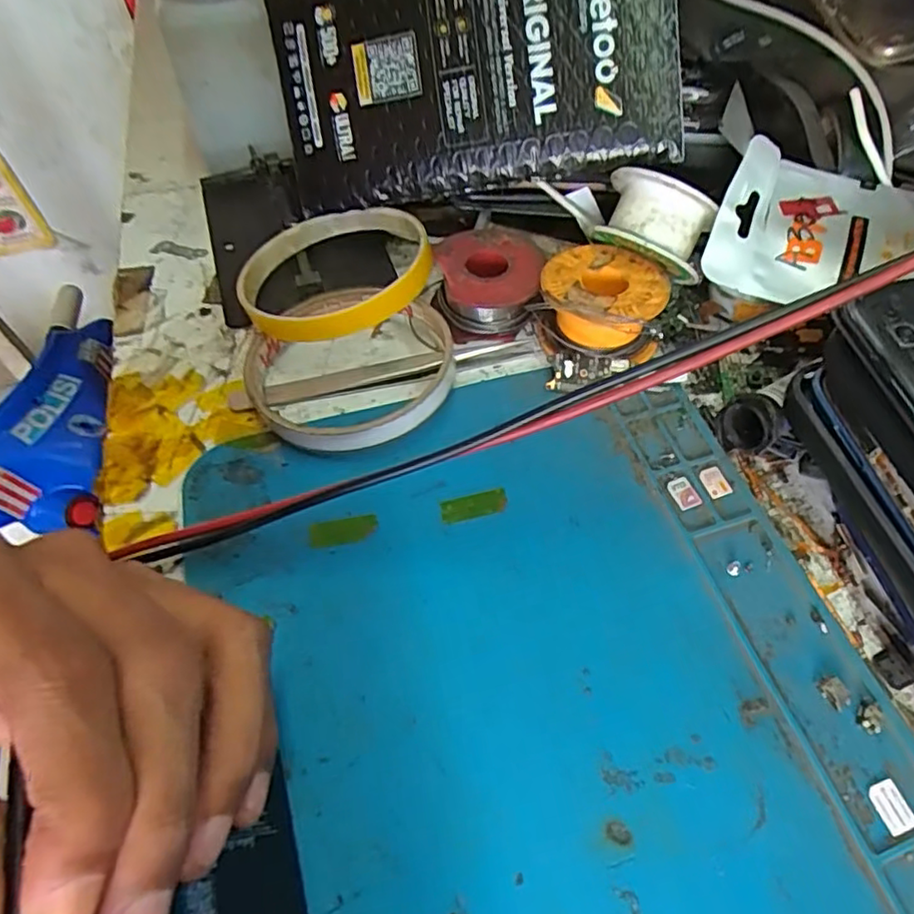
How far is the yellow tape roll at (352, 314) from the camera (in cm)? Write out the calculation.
Endpoints: (239, 302), (430, 247)
Physical size ≈ 8.6 cm
Apparent size = √((430 - 239)² + (302 - 247)²) = 199 px
Focal length ≈ 620 px
Distance = focal length · physical size / apparent size = 620 · 8.6 / 199 = 26.8 cm
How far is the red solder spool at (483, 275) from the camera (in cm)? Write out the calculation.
Endpoints: (435, 258), (546, 258)
Physical size ≈ 5.0 cm
Apparent size = 546 - 435 = 111 px
Distance = focal length · physical size / apparent size = 620 · 5.0 / 111 = 27.9 cm
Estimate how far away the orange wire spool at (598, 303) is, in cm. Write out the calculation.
Endpoints: (540, 287), (672, 287)
Physical size ≈ 5.7 cm
Apparent size = 672 - 540 = 132 px
Distance = focal length · physical size / apparent size = 620 · 5.7 / 132 = 26.8 cm
